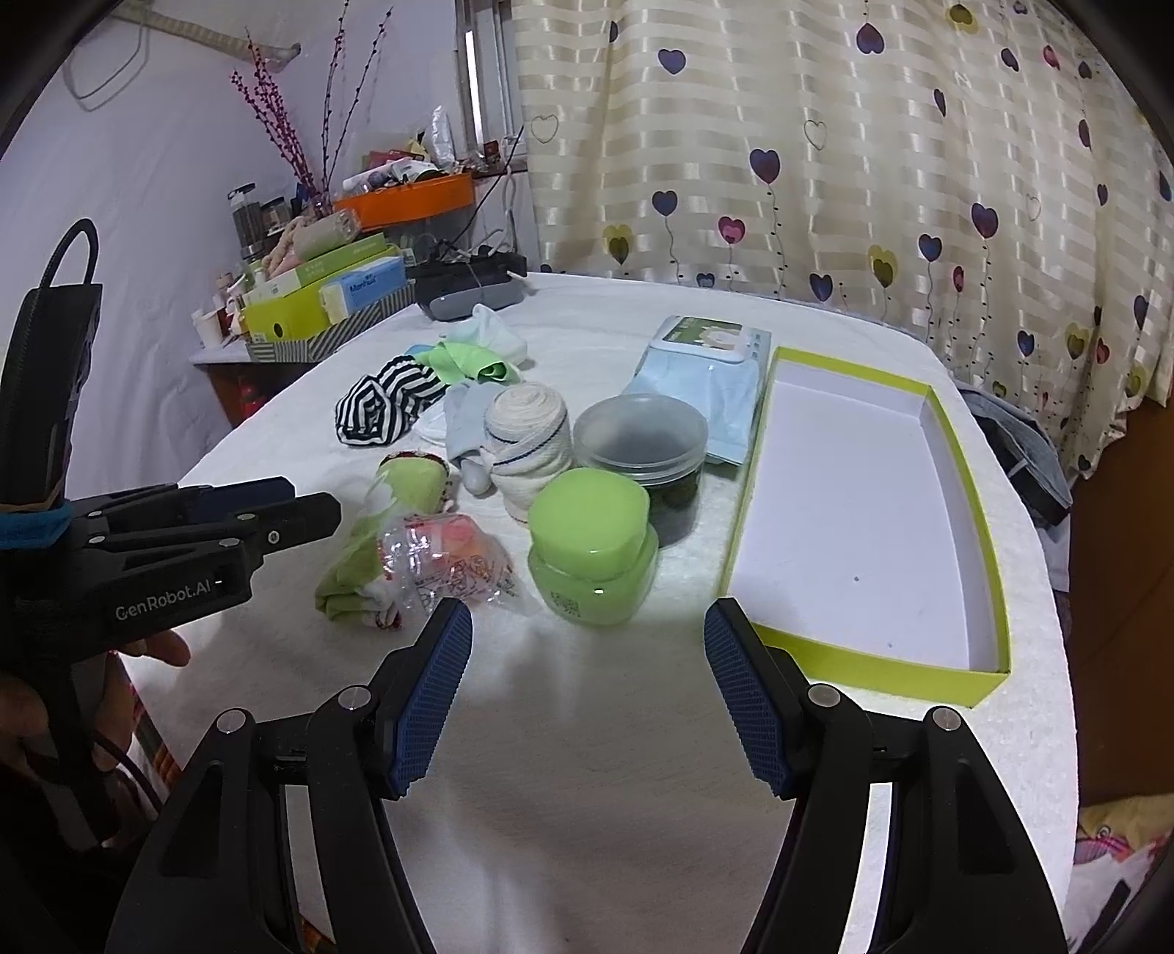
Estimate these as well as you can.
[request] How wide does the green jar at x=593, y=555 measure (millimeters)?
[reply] Around 55 millimeters, I'd say.
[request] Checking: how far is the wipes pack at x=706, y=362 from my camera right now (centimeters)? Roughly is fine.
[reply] Maybe 26 centimeters.
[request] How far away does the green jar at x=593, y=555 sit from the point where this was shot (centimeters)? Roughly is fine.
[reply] The depth is 17 centimeters.
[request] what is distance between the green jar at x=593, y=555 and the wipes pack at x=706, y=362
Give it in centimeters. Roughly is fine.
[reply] Close to 16 centimeters.
